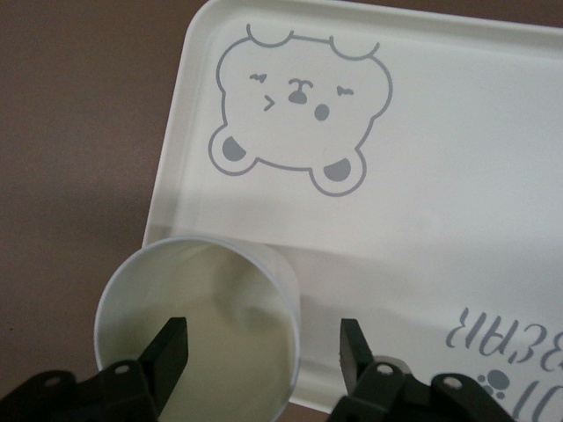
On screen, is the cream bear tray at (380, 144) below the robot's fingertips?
no
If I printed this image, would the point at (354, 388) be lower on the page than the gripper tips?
yes
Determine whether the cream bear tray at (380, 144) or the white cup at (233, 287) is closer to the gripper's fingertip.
the white cup
